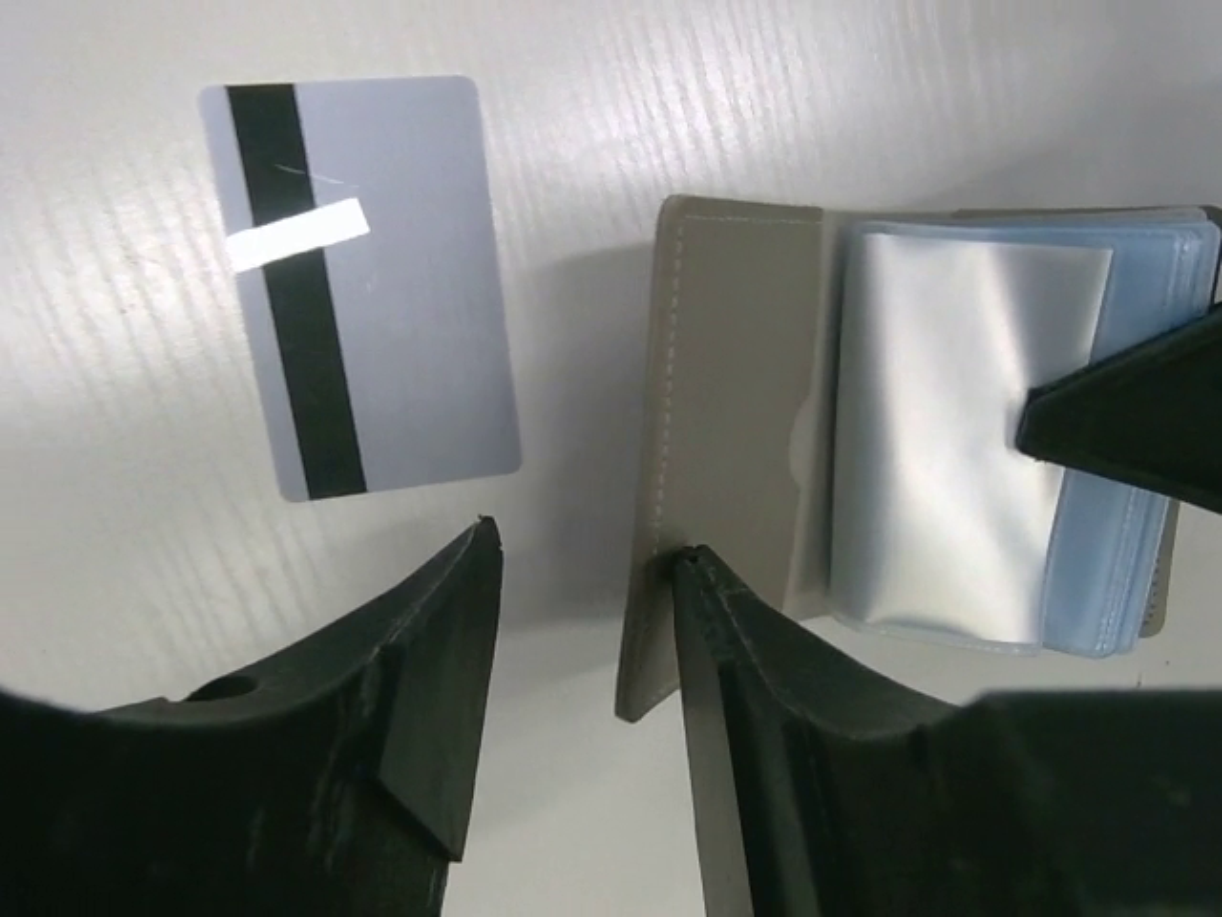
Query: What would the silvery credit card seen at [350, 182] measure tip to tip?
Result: approx. 0.085 metres
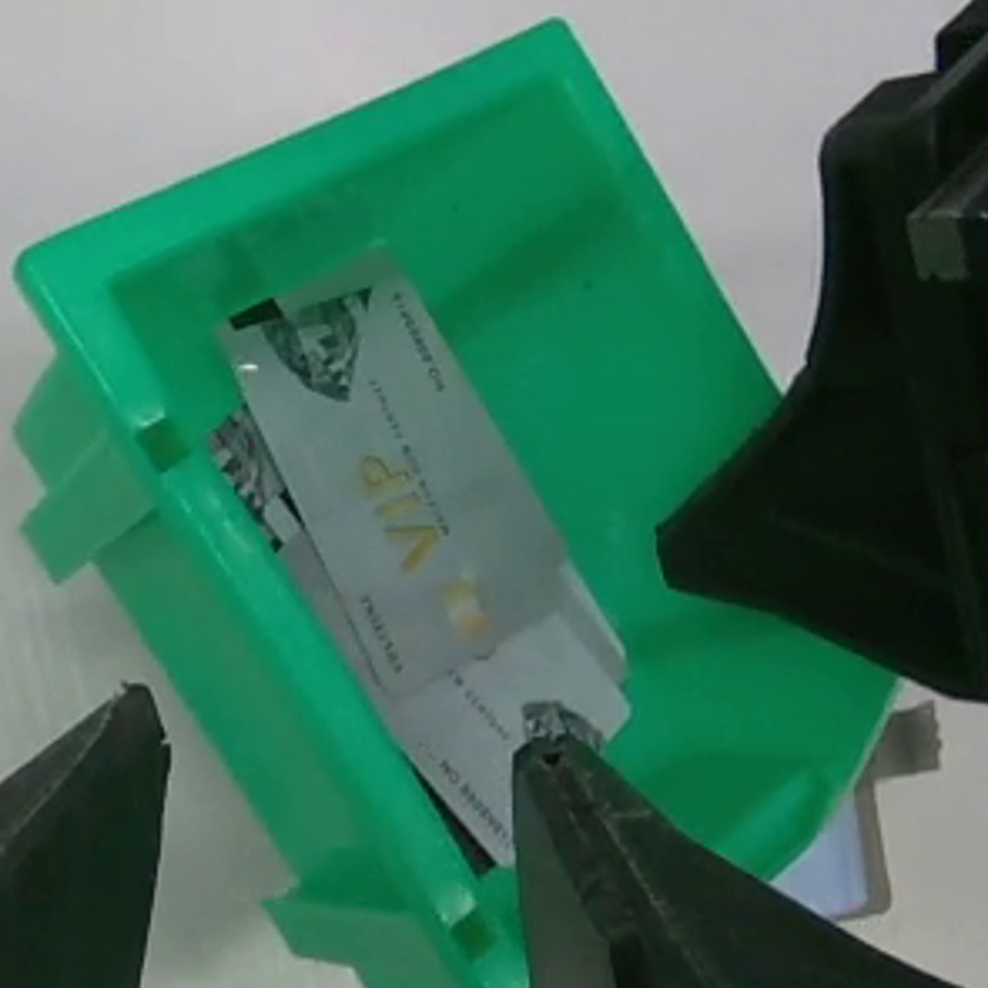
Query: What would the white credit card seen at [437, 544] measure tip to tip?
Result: approx. 0.090 metres
